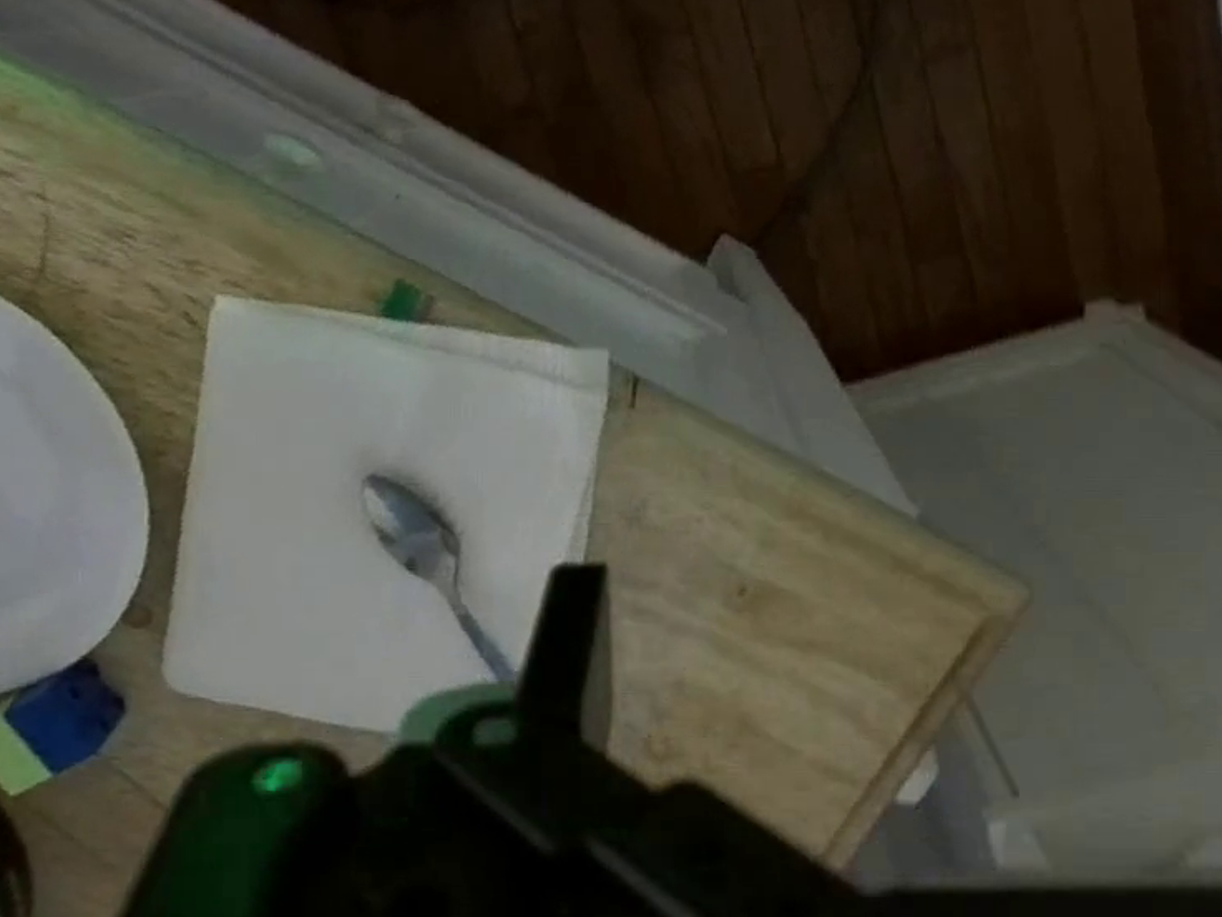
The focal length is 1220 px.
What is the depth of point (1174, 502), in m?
0.935
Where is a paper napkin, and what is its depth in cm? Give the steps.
Location: (301, 507)
Edges: (187, 497), (585, 553)
Size in the image = √((585 − 187)² + (553 − 497)²) = 402 px
Physical size ≈ 15.3 cm
Distance from the camera = focal length × physical size / size in the image = 1220 × 15.3 / 402 = 46.4 cm
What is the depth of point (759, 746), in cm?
52.4
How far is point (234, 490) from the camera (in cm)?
46.5
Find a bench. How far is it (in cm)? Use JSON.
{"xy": [767, 575], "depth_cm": 49.8}
